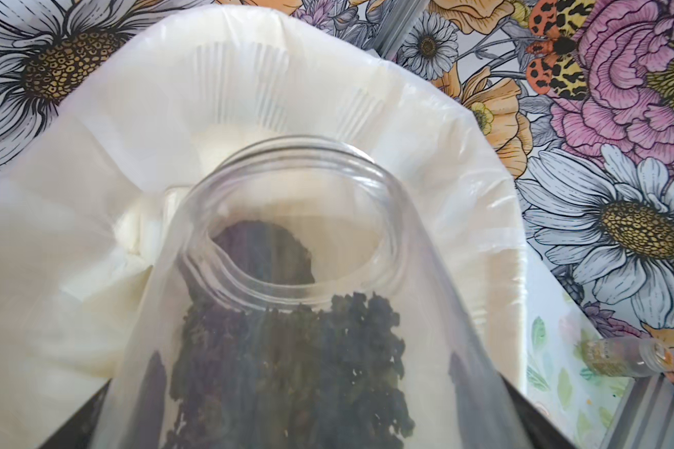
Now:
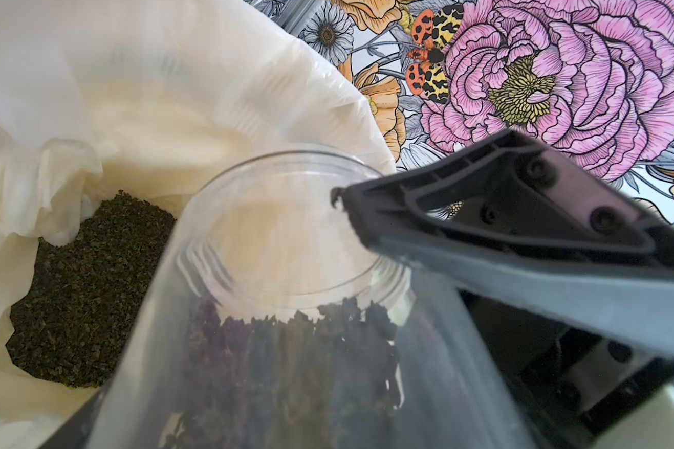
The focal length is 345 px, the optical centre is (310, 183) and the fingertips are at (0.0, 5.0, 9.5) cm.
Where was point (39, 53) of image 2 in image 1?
[158, 115]
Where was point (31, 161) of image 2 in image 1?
[158, 206]
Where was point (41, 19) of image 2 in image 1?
[158, 86]
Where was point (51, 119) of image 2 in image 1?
[171, 169]
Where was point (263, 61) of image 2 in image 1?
[353, 88]
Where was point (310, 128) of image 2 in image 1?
[409, 147]
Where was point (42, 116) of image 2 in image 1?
[163, 167]
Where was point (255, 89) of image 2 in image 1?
[347, 116]
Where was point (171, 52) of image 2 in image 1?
[267, 95]
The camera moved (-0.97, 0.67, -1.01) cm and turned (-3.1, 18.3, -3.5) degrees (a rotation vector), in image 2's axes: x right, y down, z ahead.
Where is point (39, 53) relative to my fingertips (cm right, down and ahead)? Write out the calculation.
Same point in image 1: (158, 115)
Lens distortion: small
Corrected for the turn = (158, 115) rotated by (3.1, -18.3, 3.5) degrees = (1, 62)
Parallax in x = 1 - 39 = -38 px
Pixels from centre = 1 - 310 = -309 px
Depth = (focal length * move right - pixels from centre * move ahead) / parallax = (345 * (-0.97) - (-309) * (-1.01)) / (-38) = (-334.65 - 312.09) / (-38) = -646.74 / (-38) = 17.0 cm
Right of the camera ≈ -13.4 cm
Down from the camera ≈ -6.0 cm
From the fingertips = (right, down, depth) - fingertips = (-13.4, -6.0, 17.0) - (0.0, 5.0, 9.5) = (-13.4, -11.0, 7.5) cm
If I closed now, would that point be between the fingertips? no
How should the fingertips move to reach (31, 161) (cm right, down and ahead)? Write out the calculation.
Same point in image 1: (158, 206)
Lens distortion: small
Corrected for the turn = (158, 206) rotated by (3.1, -18.3, 3.5) degrees = (-2, 175)
Parallax in x = -2 - 31 = -33 px
Pixels from centre = -2 - 310 = -312 px
Depth = (focal length * move right - pixels from centre * move ahead) / parallax = (345 * (-0.97) - (-312) * (-1.01)) / (-33) = (-334.65 - 315.12) / (-33) = -649.77 / (-33) = 19.7 cm
Right of the camera = (x - centre x) * depth / focal length = (31 - 310) * 19.7 / 345 = -15.9 cm
Down from the camera = (y - centre y) * depth / focal length = (161 - 183) * 19.7 / 345 = -1.3 cm
From the fingertips = (right, down, depth) - fingertips = (-15.9, -1.3, 19.7) - (0.0, 5.0, 9.5) = (-15.9, -6.3, 10.2) cm
If I closed now, would that point be between the fingertips? no
